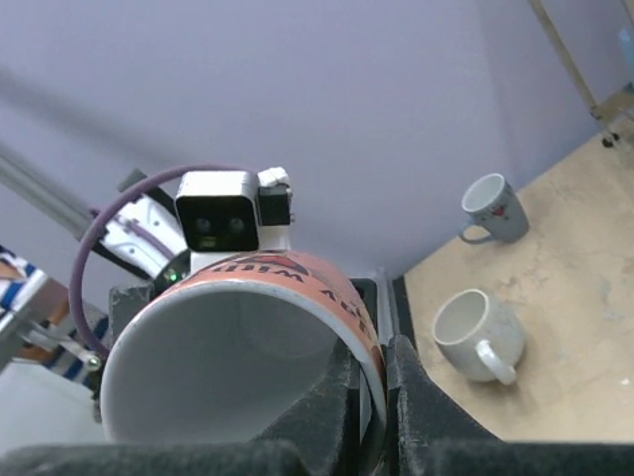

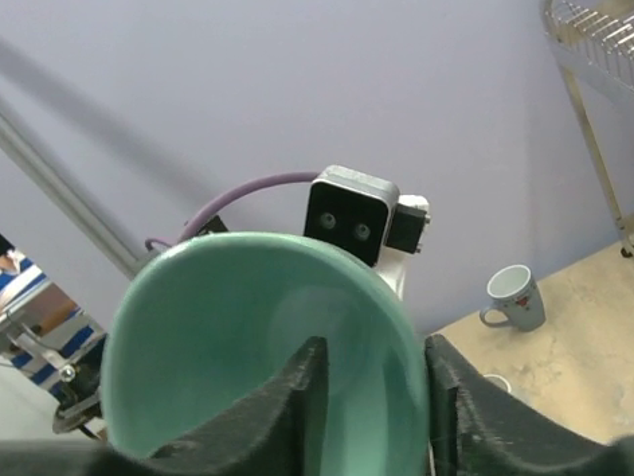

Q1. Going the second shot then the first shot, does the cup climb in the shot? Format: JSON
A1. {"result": "yes"}

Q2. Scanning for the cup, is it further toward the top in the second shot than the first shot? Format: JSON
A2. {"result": "no"}

